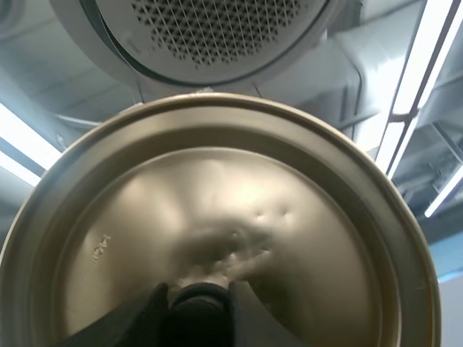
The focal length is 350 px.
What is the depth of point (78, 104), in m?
1.663
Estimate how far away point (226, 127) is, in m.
0.148
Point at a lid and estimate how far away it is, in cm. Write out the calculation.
Pixel: (220, 189)
Endpoints: (18, 214), (435, 276)
Size in the image = √((435 − 18)² + (276 − 214)²) = 422 px
Actual size ≈ 17.6 cm
Depth = focal length × actual size ÷ size in the image = 350 × 17.6 ÷ 422 = 14.6 cm
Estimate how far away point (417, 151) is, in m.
2.782
